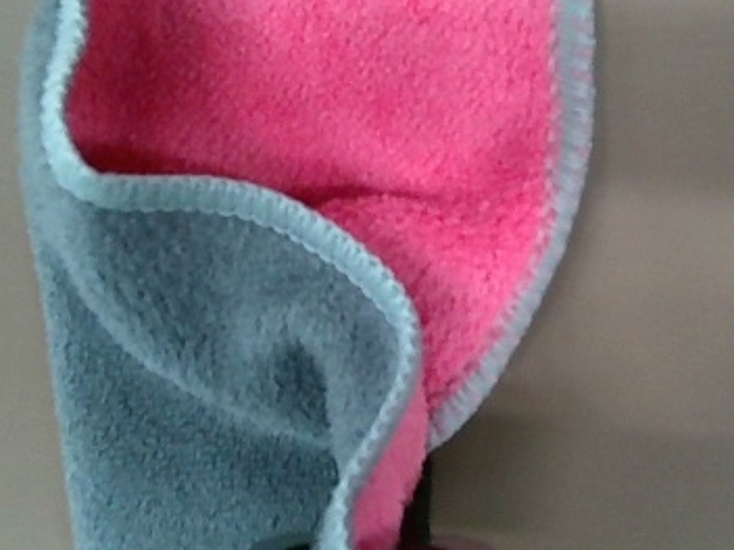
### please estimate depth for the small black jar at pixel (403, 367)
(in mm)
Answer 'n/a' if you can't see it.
n/a

